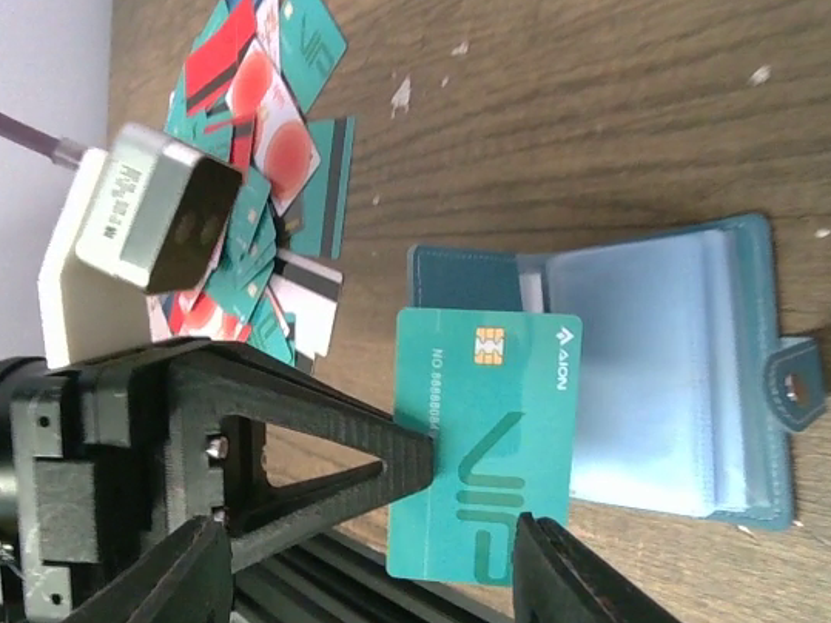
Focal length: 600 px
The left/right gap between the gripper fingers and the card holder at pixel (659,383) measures 10.2 cm to the right.
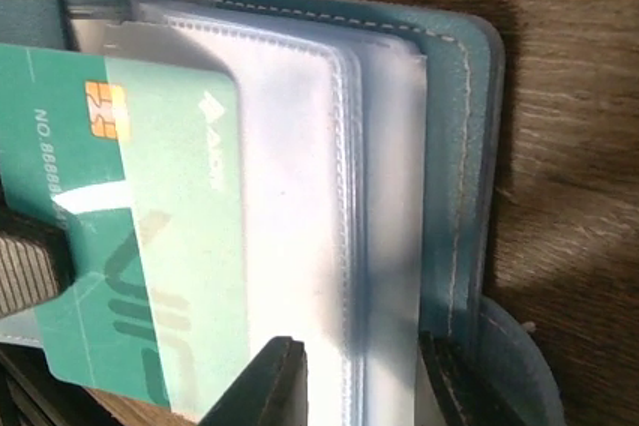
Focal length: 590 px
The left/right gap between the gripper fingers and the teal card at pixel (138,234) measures 4.5 cm to the left.
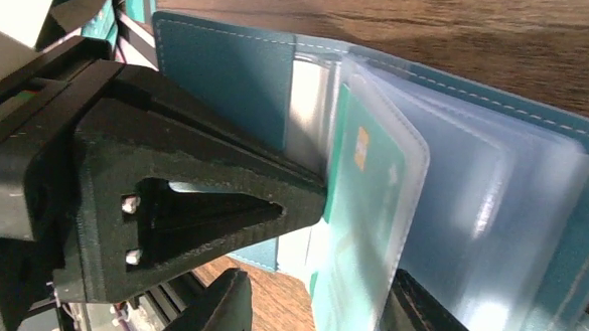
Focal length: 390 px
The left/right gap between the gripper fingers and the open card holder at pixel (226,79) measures 3.2 cm to the left.
